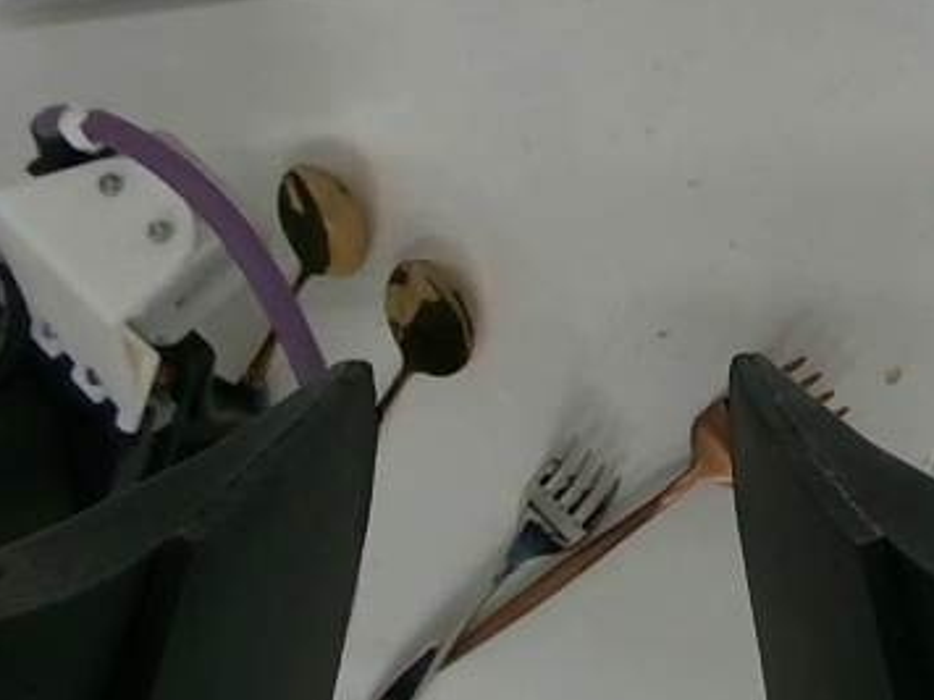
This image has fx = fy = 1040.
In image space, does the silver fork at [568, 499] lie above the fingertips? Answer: no
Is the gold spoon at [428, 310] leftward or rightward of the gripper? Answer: left
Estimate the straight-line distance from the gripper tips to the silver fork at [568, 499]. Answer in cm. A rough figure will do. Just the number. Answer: 21
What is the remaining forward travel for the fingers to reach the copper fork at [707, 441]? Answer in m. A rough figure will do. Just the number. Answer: 0.08
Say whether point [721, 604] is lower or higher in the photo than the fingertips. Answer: lower
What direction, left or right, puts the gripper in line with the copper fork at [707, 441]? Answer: right
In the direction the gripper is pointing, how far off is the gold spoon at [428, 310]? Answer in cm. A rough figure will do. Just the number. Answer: 13
